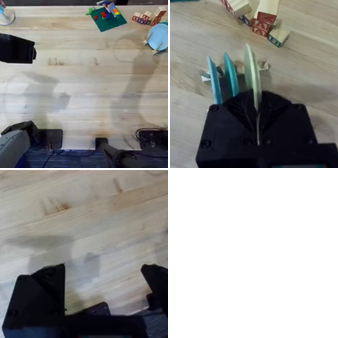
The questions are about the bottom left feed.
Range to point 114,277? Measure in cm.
51.9 cm
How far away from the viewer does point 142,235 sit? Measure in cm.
53.8 cm
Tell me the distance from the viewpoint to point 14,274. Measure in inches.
17.5 in
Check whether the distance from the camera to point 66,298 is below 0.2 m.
nope
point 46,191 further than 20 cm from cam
yep
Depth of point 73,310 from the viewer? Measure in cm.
49.0 cm
